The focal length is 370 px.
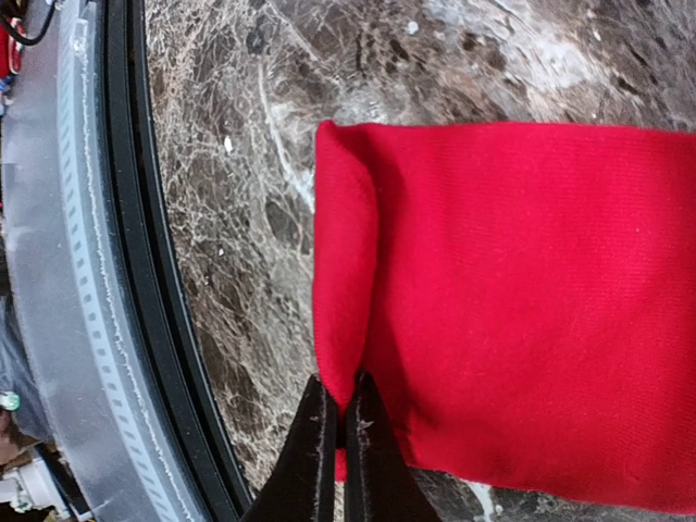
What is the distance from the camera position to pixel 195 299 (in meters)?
0.127

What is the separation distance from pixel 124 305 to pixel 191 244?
72 millimetres

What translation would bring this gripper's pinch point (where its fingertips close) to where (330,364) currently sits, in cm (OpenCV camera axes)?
(-0.3, -0.9, -0.5)

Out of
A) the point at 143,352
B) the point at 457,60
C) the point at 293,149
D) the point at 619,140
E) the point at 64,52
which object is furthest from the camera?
the point at 64,52

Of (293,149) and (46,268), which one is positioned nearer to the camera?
(293,149)

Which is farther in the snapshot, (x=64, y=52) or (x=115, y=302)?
(x=64, y=52)

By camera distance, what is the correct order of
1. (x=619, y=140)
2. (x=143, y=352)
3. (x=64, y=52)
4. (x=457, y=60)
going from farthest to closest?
(x=64, y=52) > (x=143, y=352) > (x=457, y=60) > (x=619, y=140)

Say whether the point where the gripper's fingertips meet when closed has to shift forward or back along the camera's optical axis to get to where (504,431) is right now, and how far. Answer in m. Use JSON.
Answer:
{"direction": "back", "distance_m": 0.018}

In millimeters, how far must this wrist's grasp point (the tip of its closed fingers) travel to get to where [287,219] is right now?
47

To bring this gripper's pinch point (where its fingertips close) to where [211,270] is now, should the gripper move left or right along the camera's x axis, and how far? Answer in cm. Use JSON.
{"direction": "left", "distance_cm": 4.3}

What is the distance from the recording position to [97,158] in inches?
6.37

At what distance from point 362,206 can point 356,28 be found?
0.150ft

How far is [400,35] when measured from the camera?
0.238ft

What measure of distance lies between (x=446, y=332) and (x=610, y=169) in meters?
0.042

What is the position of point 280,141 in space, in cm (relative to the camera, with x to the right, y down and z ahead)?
(-1.5, -3.2, 9.5)

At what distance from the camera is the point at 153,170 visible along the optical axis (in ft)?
0.435

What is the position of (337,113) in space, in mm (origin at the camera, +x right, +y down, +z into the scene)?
(0, -36, 85)

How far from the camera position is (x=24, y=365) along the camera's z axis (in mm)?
638

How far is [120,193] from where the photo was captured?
0.152 metres

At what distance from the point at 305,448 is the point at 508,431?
0.039 metres

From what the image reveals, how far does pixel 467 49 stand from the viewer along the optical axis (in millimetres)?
65

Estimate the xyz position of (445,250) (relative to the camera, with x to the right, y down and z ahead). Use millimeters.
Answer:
(20, -2, 67)

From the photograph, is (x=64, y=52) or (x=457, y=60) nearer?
(x=457, y=60)

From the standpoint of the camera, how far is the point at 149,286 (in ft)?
0.475

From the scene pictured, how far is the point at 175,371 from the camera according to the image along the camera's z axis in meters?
0.143

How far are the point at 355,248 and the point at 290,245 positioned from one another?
0.094ft

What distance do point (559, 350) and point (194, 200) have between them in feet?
0.374
